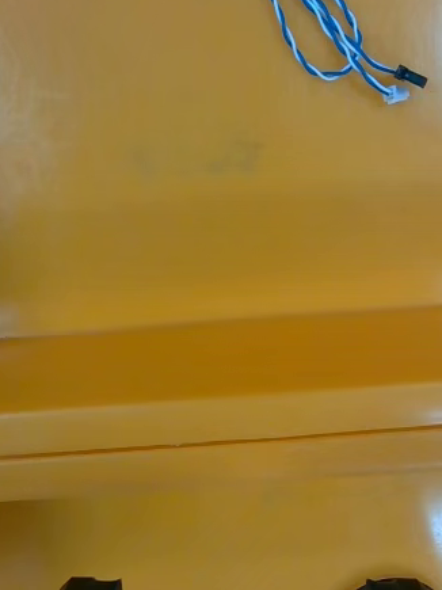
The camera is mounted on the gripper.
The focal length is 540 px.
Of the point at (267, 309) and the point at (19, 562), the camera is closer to the point at (267, 309).
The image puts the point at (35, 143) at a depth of 0.209 meters.
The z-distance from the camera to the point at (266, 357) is 0.188 meters.
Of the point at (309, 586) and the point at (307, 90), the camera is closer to the point at (307, 90).
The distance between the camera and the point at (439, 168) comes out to 0.204 meters.
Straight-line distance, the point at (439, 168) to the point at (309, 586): 0.204 meters.
